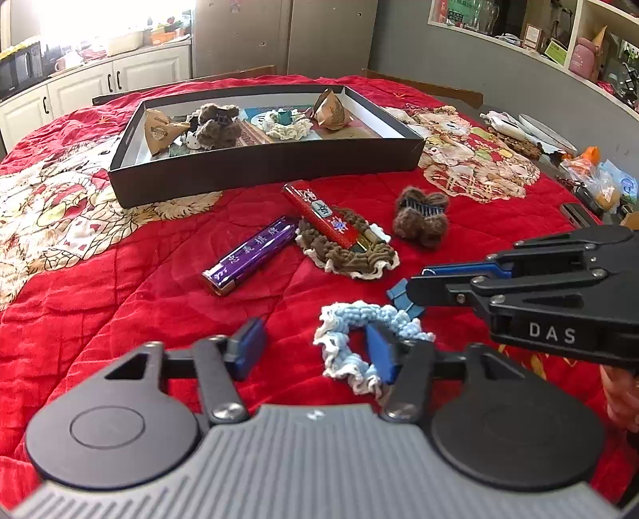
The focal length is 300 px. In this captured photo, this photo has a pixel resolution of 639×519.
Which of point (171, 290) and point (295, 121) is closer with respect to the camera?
point (171, 290)

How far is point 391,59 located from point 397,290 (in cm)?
155.7

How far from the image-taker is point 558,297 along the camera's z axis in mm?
87

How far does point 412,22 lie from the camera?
1.06m

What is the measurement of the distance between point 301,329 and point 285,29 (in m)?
1.44

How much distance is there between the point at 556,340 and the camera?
3.39 inches

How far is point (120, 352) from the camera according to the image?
0.14 meters

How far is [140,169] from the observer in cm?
20.7

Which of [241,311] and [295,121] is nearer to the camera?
[241,311]

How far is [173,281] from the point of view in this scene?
0.587 feet

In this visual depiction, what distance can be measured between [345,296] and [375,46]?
1.68m

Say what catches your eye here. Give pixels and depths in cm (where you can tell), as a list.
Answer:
- purple bar (251, 256): 19.1 cm
- black tray (263, 168): 25.4 cm
- light-blue crocheted scrunchie (359, 319)
- red bar (327, 218): 21.1 cm

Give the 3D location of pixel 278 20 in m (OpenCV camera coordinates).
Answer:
(-0.174, -1.071, 1.049)

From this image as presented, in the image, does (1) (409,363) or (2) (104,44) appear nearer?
(1) (409,363)

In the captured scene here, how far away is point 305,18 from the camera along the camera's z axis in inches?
42.40

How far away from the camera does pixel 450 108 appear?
1.694ft

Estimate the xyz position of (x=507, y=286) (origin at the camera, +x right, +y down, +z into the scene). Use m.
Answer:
(0.082, 0.014, 0.109)

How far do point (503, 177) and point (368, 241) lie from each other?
11.23 inches
